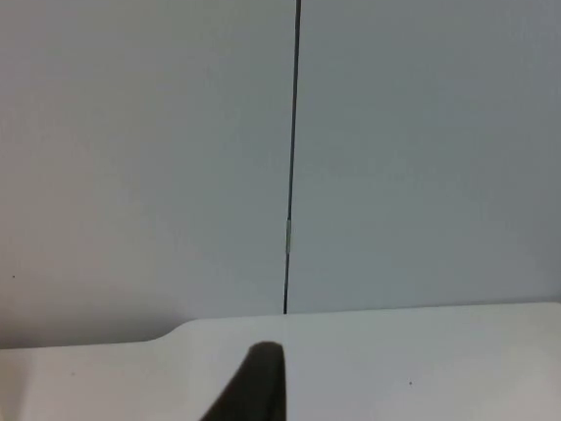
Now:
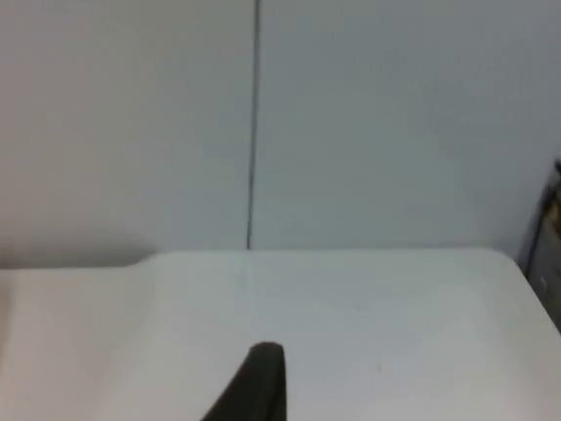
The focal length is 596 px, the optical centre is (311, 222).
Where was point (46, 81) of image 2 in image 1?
[57, 154]
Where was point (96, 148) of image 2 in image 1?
[116, 220]
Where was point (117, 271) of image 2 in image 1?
[142, 347]
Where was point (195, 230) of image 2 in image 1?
[227, 297]
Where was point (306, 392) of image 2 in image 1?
out of view
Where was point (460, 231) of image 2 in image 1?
[522, 286]
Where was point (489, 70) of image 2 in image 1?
[557, 115]
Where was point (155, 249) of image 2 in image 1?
[184, 319]
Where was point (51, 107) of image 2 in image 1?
[64, 180]
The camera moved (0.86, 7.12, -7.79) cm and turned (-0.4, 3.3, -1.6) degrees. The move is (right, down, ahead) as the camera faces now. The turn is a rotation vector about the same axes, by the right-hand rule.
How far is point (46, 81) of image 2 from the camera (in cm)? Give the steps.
In image 1: (57, 154)
Lens distortion: small
Without the rotation = (57, 154) rotated by (0.4, -3.3, 1.6) degrees = (17, 140)
Disparity in y = 140 - 81 = 59 px
Pixels from centre = 140 - 222 = -82 px
Depth = (focal length * move down - pixels from centre * move ahead) / disparity = (596 * 7.12 - (-82) * (-7.79)) / 59 = (4243.52 - 638.78) / 59 = 3604.74 / 59 = 61.1 cm
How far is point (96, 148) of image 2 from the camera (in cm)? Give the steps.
In image 1: (116, 220)
Lens distortion: small
Without the rotation = (116, 220) rotated by (0.4, -3.3, 1.6) degrees = (77, 210)
Disparity in y = 210 - 148 = 62 px
Pixels from centre = 210 - 222 = -12 px
Depth = (focal length * move down - pixels from centre * move ahead) / disparity = (596 * 7.12 - (-12) * (-7.79)) / 62 = (4243.52 - 93.48) / 62 = 4150.04 / 62 = 66.9 cm
